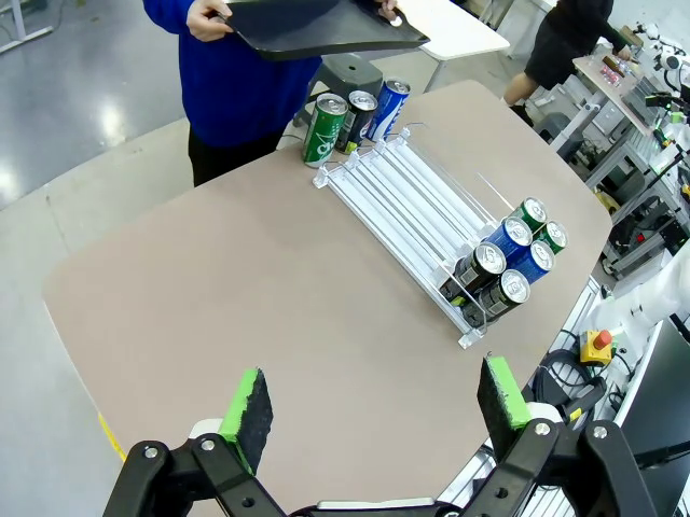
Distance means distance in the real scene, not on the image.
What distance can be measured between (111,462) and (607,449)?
1408mm

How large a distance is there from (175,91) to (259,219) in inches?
68.24

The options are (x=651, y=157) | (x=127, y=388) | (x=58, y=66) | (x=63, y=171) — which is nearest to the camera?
(x=127, y=388)

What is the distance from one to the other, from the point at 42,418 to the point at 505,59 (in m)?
4.061

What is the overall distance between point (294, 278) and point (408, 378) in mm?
221

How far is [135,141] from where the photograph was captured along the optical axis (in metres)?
1.620

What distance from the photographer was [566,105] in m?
2.795

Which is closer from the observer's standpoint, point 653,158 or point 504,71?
point 653,158

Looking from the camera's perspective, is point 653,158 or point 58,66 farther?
point 58,66

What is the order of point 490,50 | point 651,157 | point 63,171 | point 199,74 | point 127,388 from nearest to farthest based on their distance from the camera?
point 127,388, point 199,74, point 490,50, point 63,171, point 651,157

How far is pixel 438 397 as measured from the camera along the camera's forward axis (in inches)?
21.38

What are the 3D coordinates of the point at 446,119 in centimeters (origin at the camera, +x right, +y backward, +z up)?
(24.7, -87.7, 34.8)

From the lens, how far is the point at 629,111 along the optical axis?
1449 millimetres

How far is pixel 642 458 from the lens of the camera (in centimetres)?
55.8

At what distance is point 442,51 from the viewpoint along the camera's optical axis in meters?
1.085

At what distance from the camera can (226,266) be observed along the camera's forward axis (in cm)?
54.8

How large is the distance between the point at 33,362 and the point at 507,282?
1.498 m

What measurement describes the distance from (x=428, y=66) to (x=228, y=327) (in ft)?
9.040

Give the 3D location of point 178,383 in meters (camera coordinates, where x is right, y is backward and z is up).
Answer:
(-0.212, -0.454, -0.154)

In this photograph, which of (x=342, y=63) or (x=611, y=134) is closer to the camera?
(x=342, y=63)

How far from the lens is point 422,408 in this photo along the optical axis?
0.529m

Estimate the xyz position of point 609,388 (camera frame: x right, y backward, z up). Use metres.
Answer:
(0.696, -0.822, -0.328)

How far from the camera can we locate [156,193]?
5.013 feet
